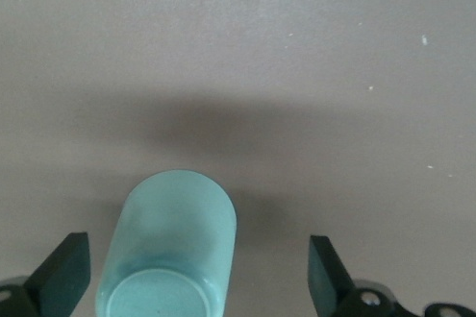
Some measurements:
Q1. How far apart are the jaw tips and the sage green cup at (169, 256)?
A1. Distance from the claw tips to the sage green cup at (169, 256) is estimated at 2 centimeters.

